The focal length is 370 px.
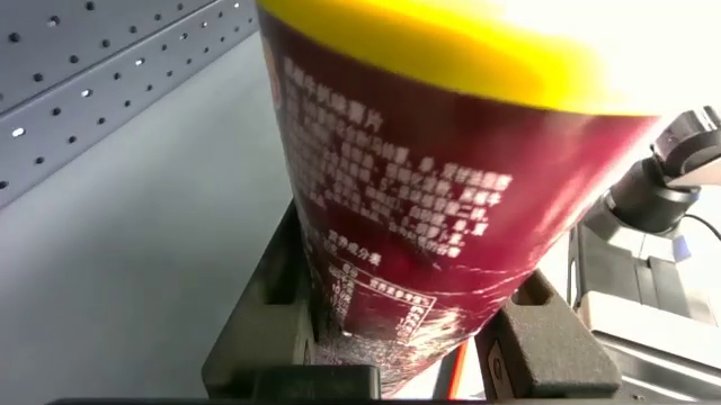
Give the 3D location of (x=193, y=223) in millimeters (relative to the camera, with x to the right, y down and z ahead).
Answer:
(-110, 10, 245)

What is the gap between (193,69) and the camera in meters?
0.341

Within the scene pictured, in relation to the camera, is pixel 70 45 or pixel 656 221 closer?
pixel 70 45

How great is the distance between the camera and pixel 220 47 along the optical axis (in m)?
0.365

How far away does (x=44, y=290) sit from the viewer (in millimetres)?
206

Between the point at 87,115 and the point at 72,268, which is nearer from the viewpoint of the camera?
the point at 72,268

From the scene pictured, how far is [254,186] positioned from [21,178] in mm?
143

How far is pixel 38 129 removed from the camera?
0.778 feet

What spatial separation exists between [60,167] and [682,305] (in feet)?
2.058

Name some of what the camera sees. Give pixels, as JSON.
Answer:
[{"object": "can", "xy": [452, 225]}]

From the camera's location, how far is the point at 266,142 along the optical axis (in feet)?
0.983

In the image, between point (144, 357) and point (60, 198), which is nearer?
point (144, 357)

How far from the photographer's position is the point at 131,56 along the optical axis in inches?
11.10

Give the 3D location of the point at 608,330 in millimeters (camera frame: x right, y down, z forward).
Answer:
(270, 131, 397)

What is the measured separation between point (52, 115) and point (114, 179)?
0.053 meters

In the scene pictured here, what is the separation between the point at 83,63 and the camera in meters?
0.250

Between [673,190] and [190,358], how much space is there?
0.521 m

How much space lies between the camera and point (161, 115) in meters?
0.300
